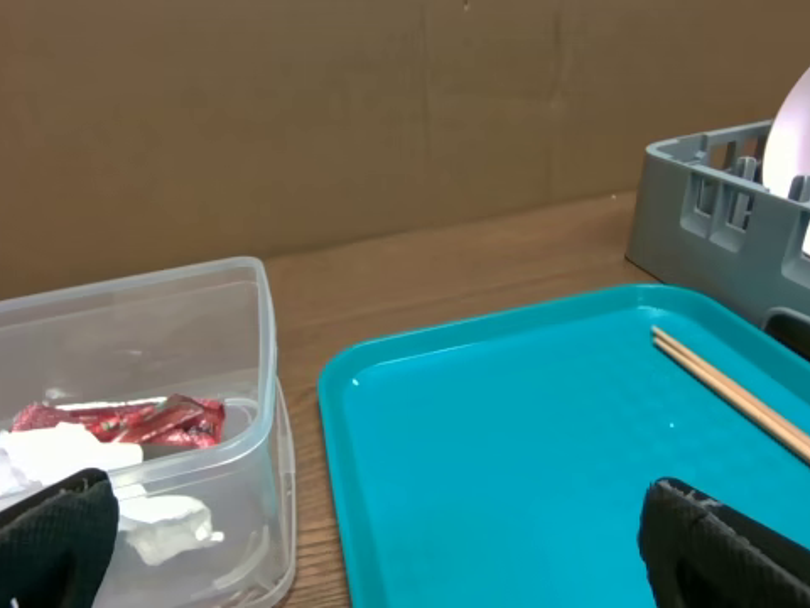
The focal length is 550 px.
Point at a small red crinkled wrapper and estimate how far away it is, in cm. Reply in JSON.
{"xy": [179, 421], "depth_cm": 33.0}
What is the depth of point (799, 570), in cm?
6.3
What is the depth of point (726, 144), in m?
0.50
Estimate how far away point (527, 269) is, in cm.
51.7
